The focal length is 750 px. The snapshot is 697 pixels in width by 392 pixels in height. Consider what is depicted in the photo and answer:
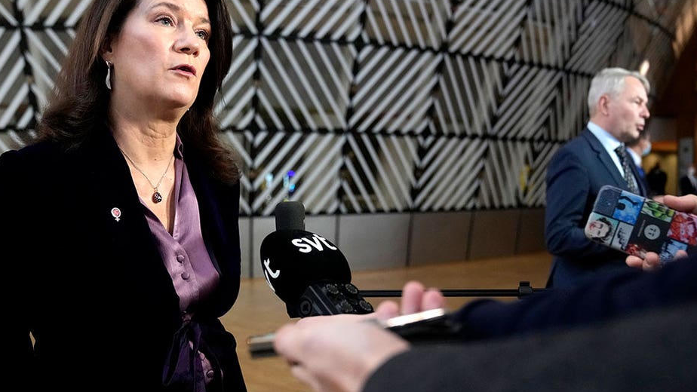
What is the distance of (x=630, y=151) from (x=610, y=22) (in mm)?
8550

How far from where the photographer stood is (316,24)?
1138 cm

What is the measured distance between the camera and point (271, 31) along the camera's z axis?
11.1 metres

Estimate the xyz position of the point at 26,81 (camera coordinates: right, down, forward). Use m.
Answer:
(-4.43, -1.58, 10.47)

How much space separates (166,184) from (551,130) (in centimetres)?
1370

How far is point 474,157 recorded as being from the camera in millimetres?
13515

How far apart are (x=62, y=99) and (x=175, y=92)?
0.35m

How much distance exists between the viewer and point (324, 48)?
11.6m

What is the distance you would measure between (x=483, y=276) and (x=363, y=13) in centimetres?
452

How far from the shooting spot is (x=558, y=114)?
1497 centimetres

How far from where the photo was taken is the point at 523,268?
1242 centimetres

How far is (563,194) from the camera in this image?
3.53 meters

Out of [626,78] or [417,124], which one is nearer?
[626,78]

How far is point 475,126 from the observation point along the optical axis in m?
13.4

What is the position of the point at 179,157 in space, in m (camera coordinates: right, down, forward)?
(-0.49, -0.11, 2.20)

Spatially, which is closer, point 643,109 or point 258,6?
point 643,109

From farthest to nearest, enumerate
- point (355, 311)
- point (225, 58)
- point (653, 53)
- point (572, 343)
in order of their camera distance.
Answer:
point (653, 53)
point (225, 58)
point (355, 311)
point (572, 343)

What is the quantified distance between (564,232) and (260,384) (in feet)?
9.52

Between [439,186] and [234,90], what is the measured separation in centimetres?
410

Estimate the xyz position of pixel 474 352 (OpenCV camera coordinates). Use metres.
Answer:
(0.09, 0.11, 0.52)

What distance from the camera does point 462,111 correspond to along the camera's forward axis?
517 inches

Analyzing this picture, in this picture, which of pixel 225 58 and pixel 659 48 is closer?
pixel 225 58

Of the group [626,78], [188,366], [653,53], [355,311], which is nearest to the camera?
[355,311]
